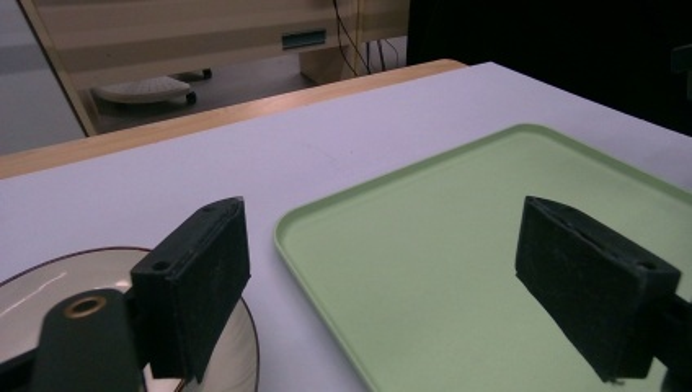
Q1. Estimate how far from the lens the tray located at (x=456, y=237) is. Report lengths in centimetres. A rough figure will do. Don't use digits.
A1. thirty centimetres

Q2. What's the distance between the plate located at (x=74, y=273) and the tray located at (x=456, y=237) (centimetres)? A rough figure will do. Don't use digits.
A2. twenty-seven centimetres

Q3. I'm trying to tell which is farther from the camera, the plate located at (x=74, y=273) or the spot at (x=294, y=28).
A3. the spot at (x=294, y=28)

Q4. What's the as-the-crow-flies distance from the spot at (x=483, y=105) to the spot at (x=53, y=90) (centimetres)? A rough figure will do. Don't use digits.
A4. one hundred twenty-nine centimetres

